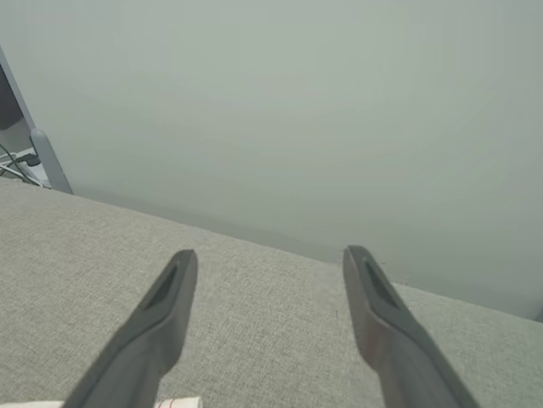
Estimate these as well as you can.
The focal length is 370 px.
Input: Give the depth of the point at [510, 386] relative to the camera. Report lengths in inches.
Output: Looks like 6.6 inches.
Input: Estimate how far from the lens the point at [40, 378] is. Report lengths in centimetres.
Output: Around 17.1 centimetres.
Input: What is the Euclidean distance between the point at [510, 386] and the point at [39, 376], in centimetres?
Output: Around 22.8 centimetres.
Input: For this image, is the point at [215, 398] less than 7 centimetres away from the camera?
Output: nope
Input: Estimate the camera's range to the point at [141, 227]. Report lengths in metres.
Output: It's 0.278 metres away.
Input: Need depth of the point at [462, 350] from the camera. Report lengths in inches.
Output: Around 7.3 inches.
